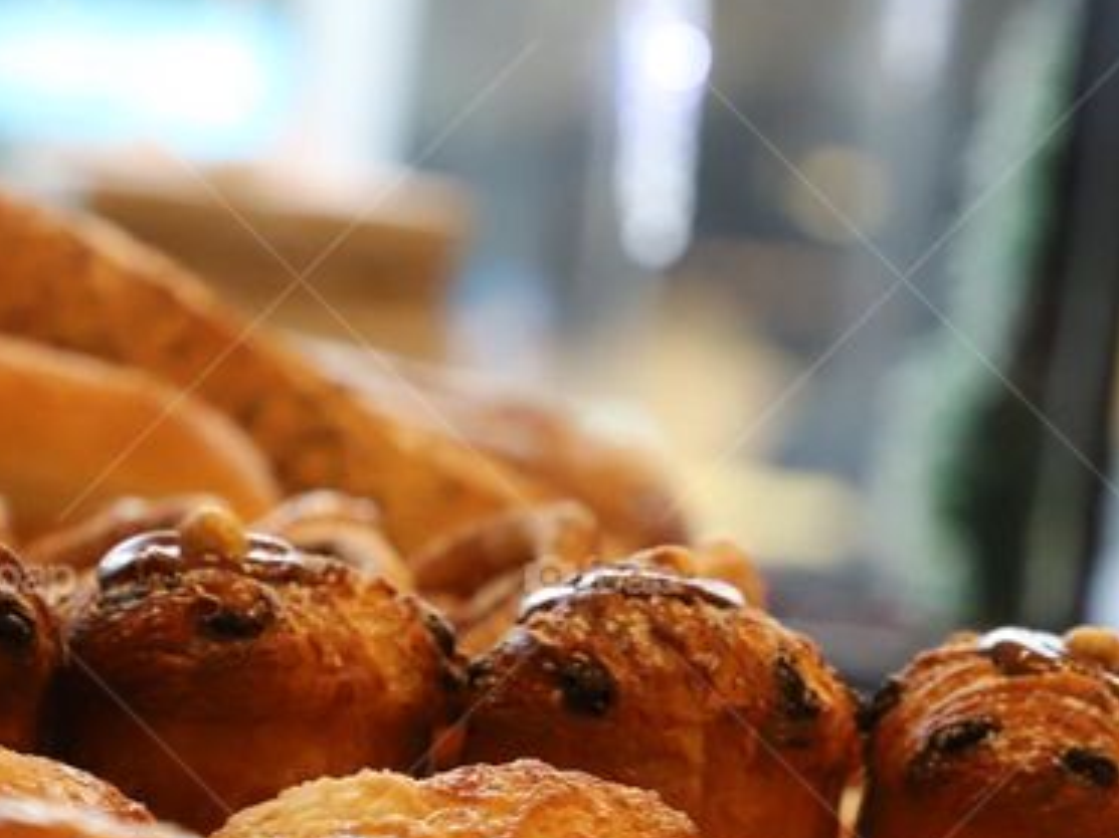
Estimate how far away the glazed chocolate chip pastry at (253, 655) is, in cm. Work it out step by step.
Edges: (57, 674), (455, 674)
True span ≈ 6.8 cm
Apparent span = 455 - 57 = 398 px
Focal length ≈ 5780 px
Distance from the camera = focal length × true span / apparent span = 5780 × 6.8 / 398 = 98.8 cm
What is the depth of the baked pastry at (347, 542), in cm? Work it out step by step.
Edges: (262, 517), (412, 574)
True span ≈ 3.2 cm
Apparent span = √((412 - 262)² + (574 - 517)²) = 160 px
Distance from the camera = focal length × true span / apparent span = 5780 × 3.2 / 160 = 115.6 cm
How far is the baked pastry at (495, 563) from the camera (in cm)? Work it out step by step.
Edges: (416, 589), (594, 518)
True span ≈ 3.9 cm
Apparent span = √((594 - 416)² + (589 - 518)²) = 192 px
Distance from the camera = focal length × true span / apparent span = 5780 × 3.9 / 192 = 117.4 cm
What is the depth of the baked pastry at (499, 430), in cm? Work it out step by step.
Edges: (355, 345), (670, 546)
True span ≈ 9.4 cm
Apparent span = √((670 - 355)² + (546 - 345)²) = 374 px
Distance from the camera = focal length × true span / apparent span = 5780 × 9.4 / 374 = 145.3 cm
